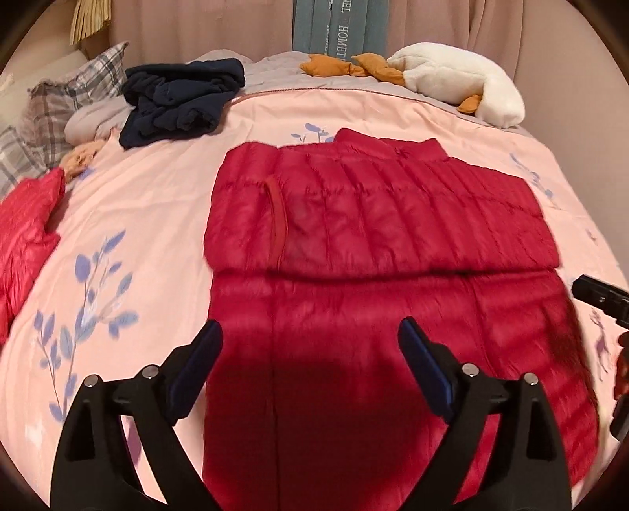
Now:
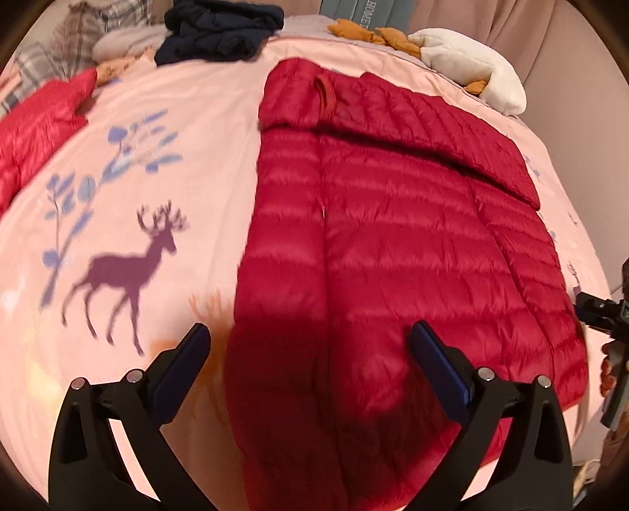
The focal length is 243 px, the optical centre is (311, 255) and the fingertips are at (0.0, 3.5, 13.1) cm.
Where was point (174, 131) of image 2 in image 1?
[130, 270]
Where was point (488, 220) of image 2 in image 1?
[492, 344]
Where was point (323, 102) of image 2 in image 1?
[273, 230]
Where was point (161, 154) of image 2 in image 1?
[119, 309]
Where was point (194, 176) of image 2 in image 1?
[151, 345]
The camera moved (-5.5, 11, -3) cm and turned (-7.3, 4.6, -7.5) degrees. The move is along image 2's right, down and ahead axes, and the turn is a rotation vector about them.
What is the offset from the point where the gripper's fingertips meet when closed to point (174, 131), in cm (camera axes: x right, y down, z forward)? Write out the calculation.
Match in image 1: (130, 270)
Lens distortion: too large to triangulate
Depth by eye ≈ 22.6 cm
Right of the camera ≈ -16.2 cm
Down from the camera ≈ -14.7 cm
Offset = (right, down, depth) - fingertips = (-16.2, -14.7, 22.6) - (0.0, 3.5, 13.1) = (-16.2, -18.2, 9.5) cm
If I closed now, would that point be between the fingertips? no
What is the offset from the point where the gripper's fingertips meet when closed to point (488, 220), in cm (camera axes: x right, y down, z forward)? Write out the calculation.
Match in image 1: (492, 344)
Lens distortion: too large to triangulate
Depth by eye ≈ 20.3 cm
Right of the camera ≈ 18.5 cm
Down from the camera ≈ -3.7 cm
Offset = (right, down, depth) - fingertips = (18.5, -3.7, 20.3) - (0.0, 3.5, 13.1) = (18.5, -7.2, 7.2) cm
If I closed now, would that point be between the fingertips? no
